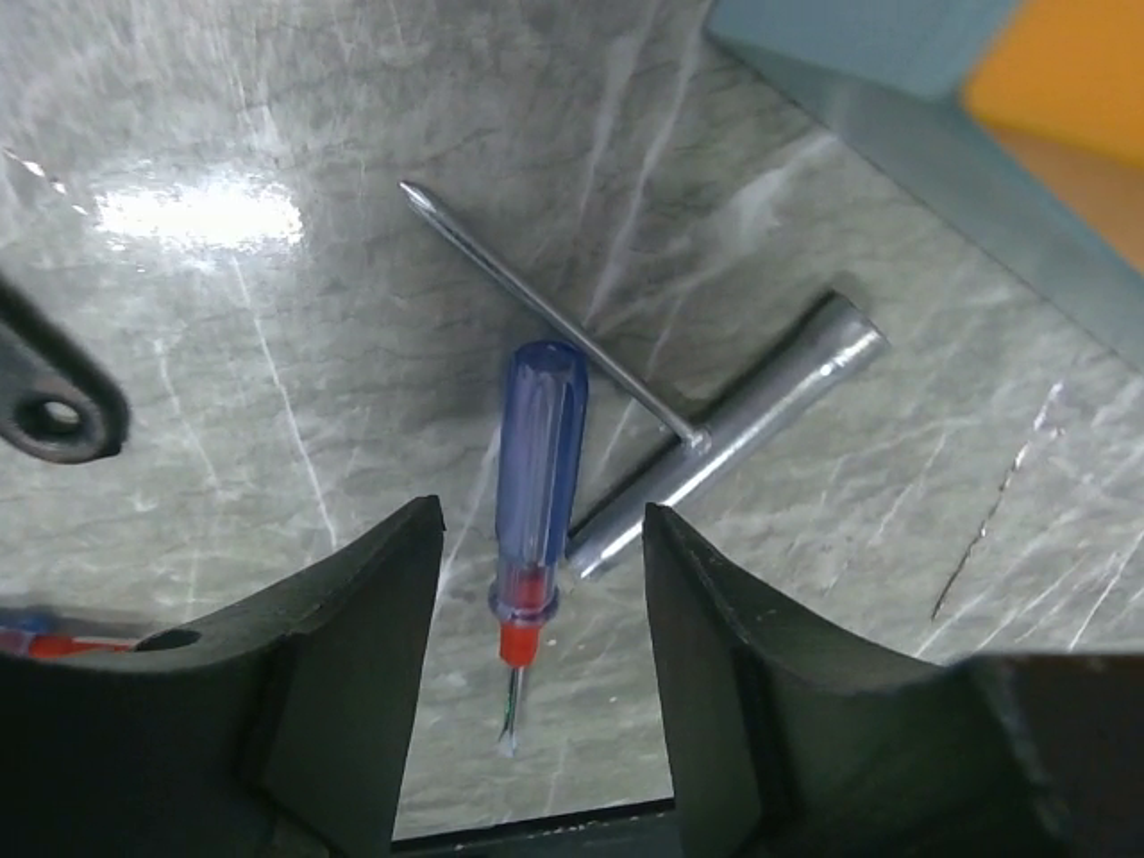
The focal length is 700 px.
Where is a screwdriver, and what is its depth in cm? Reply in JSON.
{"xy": [546, 385], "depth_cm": 16.0}
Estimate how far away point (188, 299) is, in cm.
14.5
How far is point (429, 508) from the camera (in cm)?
13.7
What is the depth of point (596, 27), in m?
0.131
